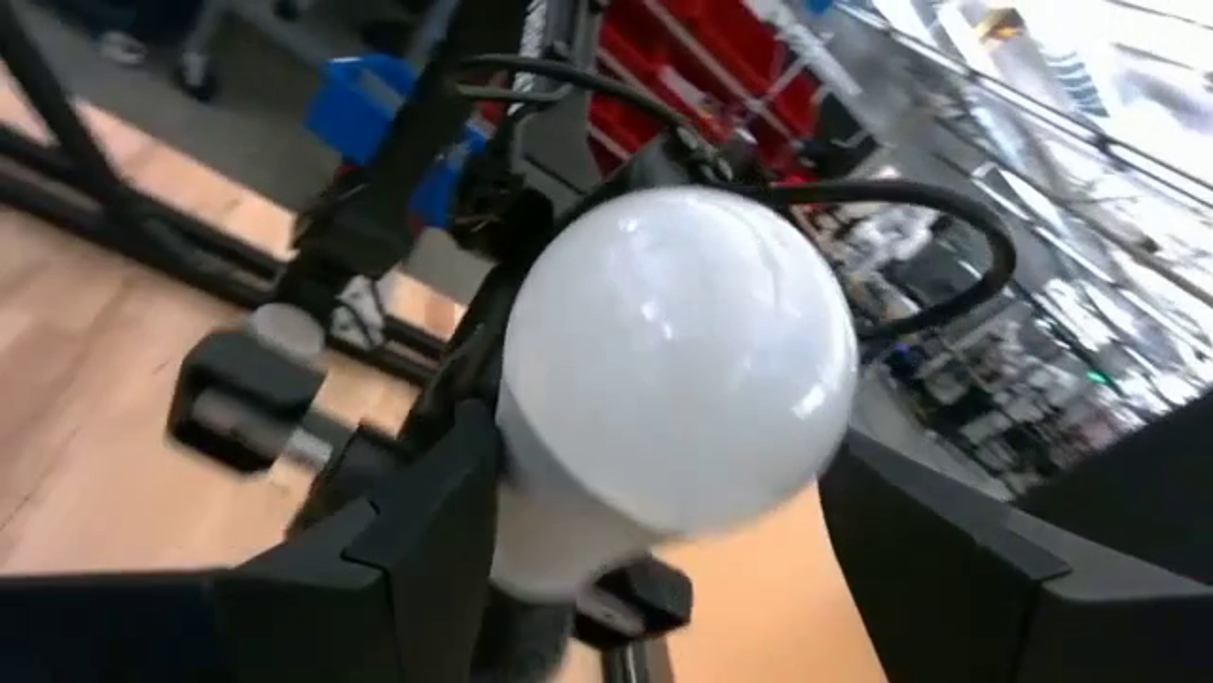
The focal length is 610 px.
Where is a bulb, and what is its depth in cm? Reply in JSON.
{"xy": [673, 361], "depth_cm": 8.8}
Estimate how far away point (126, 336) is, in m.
0.48
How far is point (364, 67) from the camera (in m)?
1.88
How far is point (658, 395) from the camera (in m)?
0.09
